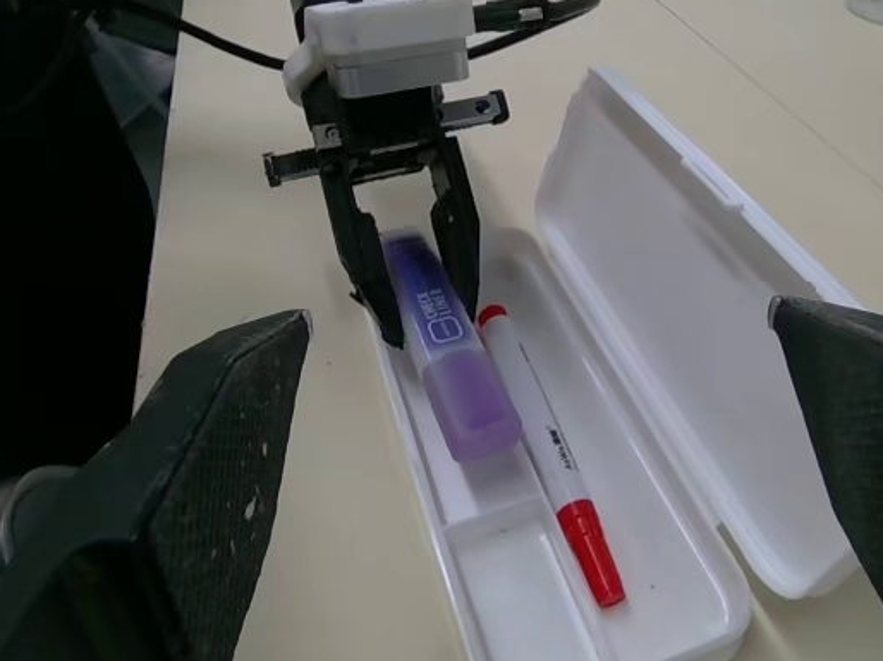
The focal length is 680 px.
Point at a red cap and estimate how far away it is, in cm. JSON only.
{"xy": [591, 551], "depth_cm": 22.1}
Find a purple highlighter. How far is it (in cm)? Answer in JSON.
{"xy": [449, 357], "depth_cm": 25.4}
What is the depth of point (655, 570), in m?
0.224
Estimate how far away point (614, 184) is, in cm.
27.7
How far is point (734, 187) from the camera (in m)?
0.212
